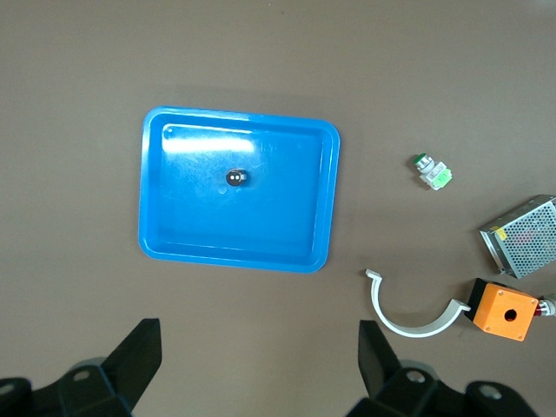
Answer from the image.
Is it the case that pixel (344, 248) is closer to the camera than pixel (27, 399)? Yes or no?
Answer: no
